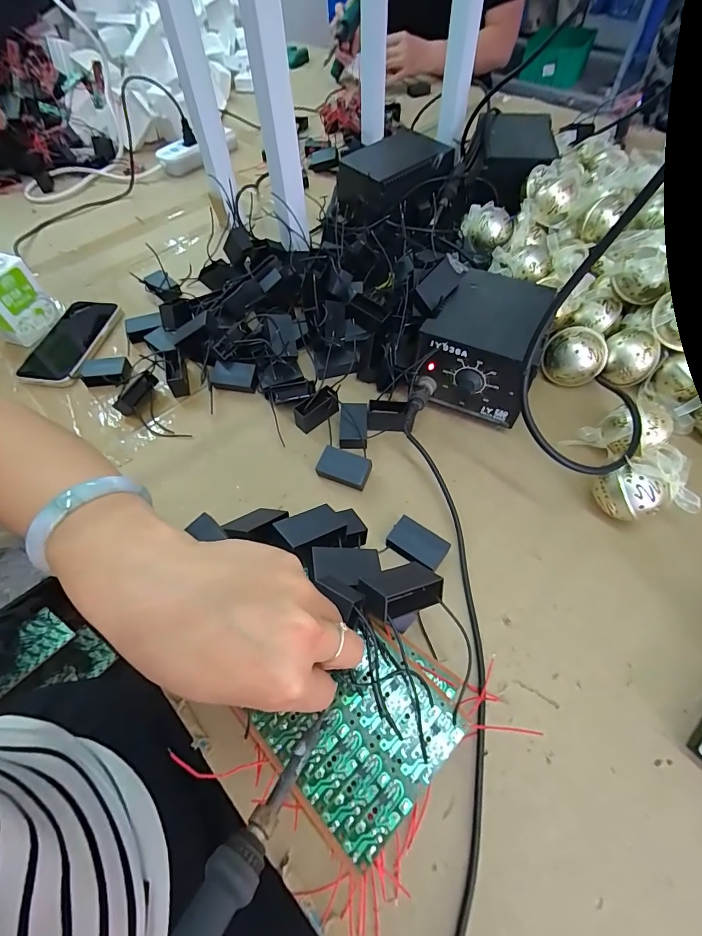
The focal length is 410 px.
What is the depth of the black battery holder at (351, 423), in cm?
42.7
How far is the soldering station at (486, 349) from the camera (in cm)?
42.6
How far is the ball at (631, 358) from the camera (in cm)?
43.4
